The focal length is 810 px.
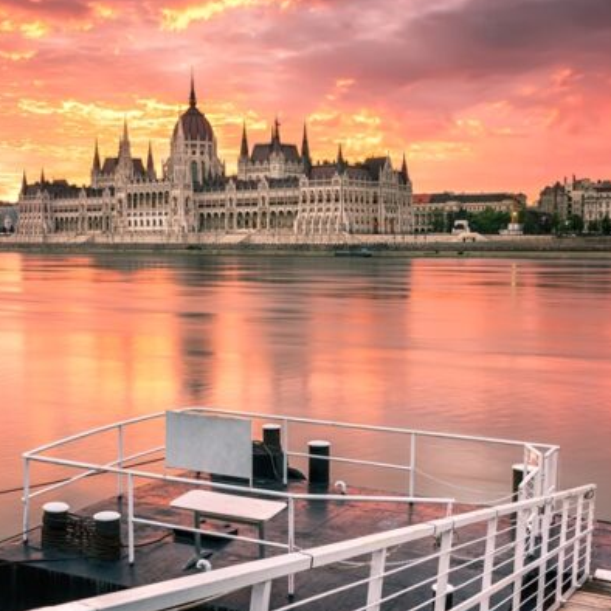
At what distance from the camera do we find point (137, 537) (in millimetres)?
8888

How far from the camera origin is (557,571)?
756cm

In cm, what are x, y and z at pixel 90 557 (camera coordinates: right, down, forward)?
(-220, 257, 832)

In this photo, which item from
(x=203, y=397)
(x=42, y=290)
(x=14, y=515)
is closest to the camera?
(x=14, y=515)

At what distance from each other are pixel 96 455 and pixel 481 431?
31.7 feet

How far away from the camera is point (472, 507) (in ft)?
45.0

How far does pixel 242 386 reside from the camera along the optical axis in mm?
26949

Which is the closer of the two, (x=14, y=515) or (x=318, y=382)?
(x=14, y=515)

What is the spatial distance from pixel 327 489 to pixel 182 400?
47.0 ft

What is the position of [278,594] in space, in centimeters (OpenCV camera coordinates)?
(-25, 263, 748)

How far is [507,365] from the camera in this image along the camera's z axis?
32.6 meters

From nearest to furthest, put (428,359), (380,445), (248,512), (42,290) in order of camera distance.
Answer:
(248,512) → (380,445) → (428,359) → (42,290)

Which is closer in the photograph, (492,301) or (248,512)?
(248,512)

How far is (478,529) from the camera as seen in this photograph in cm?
963

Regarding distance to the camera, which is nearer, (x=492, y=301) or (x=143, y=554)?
(x=143, y=554)

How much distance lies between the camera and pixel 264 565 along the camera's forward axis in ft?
10.8

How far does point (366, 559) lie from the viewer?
9.15m

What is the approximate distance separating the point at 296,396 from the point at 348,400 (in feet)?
5.38

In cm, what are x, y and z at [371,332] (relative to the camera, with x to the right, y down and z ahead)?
(343, 142, 4269)

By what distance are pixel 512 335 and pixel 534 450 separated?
32.9 m

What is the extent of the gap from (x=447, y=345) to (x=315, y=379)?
1177cm

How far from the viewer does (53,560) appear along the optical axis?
8.29 meters

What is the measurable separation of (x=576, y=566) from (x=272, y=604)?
307 cm
